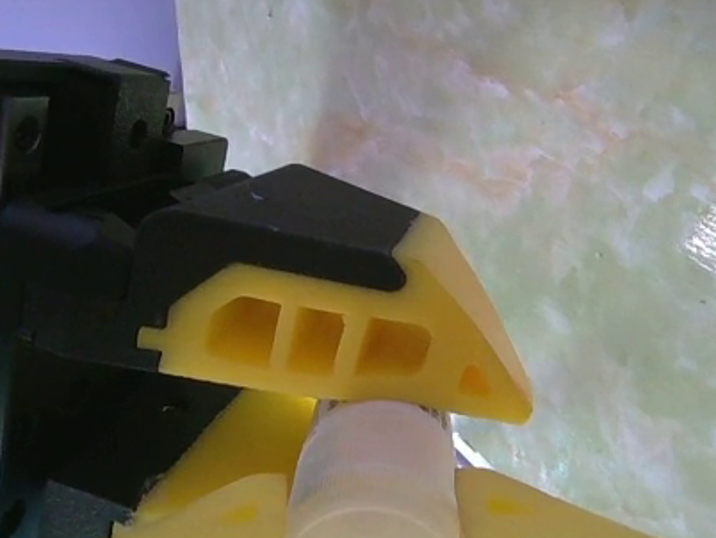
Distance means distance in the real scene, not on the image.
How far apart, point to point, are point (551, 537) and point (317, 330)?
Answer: approx. 4.9 centimeters
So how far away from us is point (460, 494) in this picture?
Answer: approx. 8.4 centimeters
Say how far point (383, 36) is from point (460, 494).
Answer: approx. 29.0 centimeters
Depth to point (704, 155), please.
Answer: approx. 21.1 centimeters
